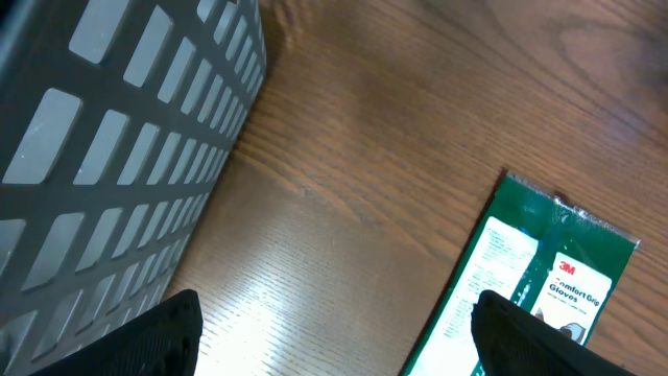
Query: State whether the light green packet at (546, 255) lies to the right or left of the grey basket at (133, 73) as seen in the image.
Result: right
Query: is the light green packet at (546, 255) down or up from the grey basket at (133, 73) in the photo? one word answer
Result: down
Query: Is the light green packet at (546, 255) supposed to come closer to the camera or go farther from the camera to get to the grey basket at (133, 73)?
Result: closer
